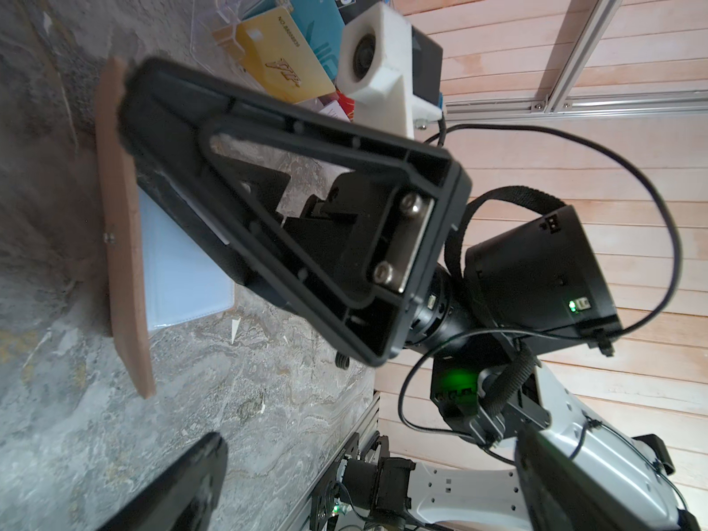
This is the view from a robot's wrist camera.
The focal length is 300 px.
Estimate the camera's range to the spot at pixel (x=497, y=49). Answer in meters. Somewhere near 0.618 meters.
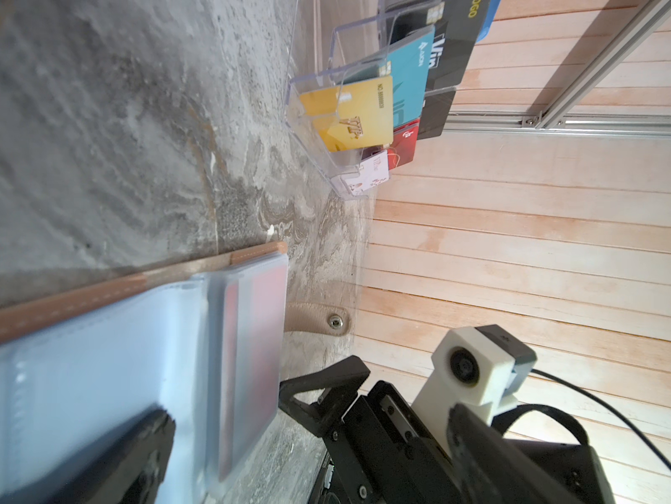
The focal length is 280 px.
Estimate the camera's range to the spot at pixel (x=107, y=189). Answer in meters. Somewhere near 0.067 meters.
